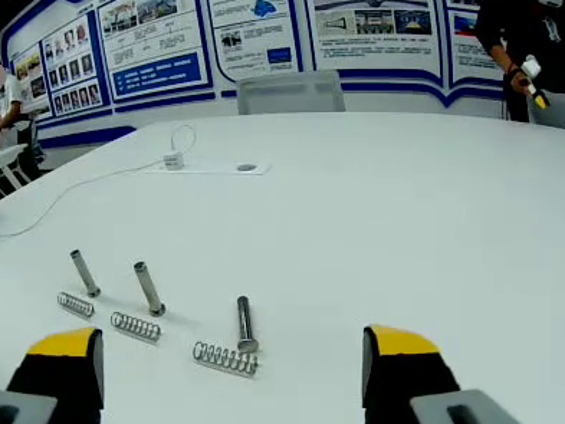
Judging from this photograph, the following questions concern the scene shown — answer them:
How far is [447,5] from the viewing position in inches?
58.98

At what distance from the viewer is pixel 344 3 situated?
5.606 ft

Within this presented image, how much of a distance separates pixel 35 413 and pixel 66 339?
54 mm

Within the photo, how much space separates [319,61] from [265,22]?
49.7 cm

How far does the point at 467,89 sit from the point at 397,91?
556mm

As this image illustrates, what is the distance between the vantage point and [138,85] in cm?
240.0

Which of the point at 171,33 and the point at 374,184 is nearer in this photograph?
the point at 374,184

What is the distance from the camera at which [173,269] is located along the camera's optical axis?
32.7 cm

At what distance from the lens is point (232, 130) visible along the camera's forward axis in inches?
36.68

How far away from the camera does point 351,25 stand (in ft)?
5.844

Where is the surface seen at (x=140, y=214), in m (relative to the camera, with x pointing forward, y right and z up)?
(0.453, -0.229, -0.007)

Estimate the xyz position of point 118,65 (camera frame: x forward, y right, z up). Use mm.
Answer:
(2330, -1524, 1399)

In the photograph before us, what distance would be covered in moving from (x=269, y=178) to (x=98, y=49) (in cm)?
291.2

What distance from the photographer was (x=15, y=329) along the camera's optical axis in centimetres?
21.8

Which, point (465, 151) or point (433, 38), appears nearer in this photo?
point (465, 151)

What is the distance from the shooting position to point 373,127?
834mm

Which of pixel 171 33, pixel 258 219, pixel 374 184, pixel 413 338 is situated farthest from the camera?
pixel 171 33

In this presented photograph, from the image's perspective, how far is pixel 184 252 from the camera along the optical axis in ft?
1.173

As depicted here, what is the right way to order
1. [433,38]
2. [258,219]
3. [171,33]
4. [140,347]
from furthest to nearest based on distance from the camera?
[171,33] → [433,38] → [258,219] → [140,347]

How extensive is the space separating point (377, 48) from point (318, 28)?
1.439 feet

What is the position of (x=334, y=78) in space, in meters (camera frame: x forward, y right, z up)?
(1.138, 0.225, 0.534)

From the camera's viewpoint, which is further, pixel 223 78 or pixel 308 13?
pixel 223 78

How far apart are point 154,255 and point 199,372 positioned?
0.626 ft
